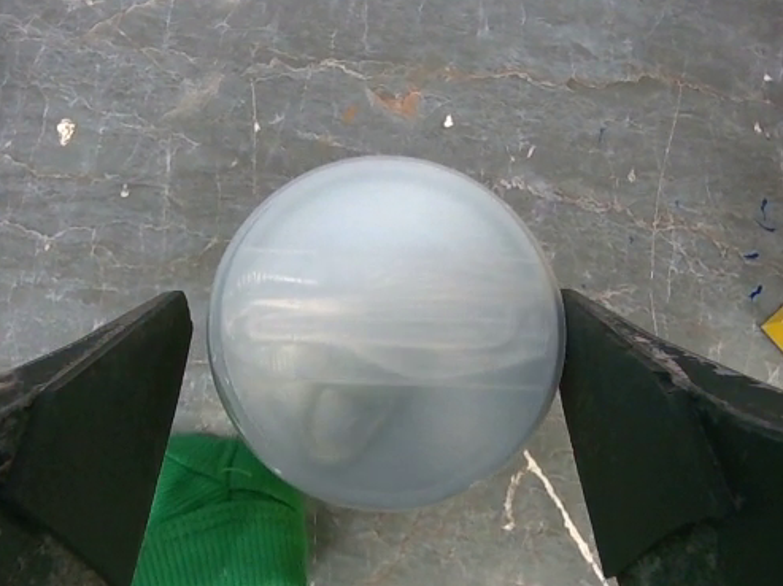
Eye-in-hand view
Find the distance between the green cloth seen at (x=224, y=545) and the camera.
The green cloth sits about 15 cm away.
In which direction and by how much should the end effector translate sideways to align with the green cloth?
It comes to 4 cm to the left.
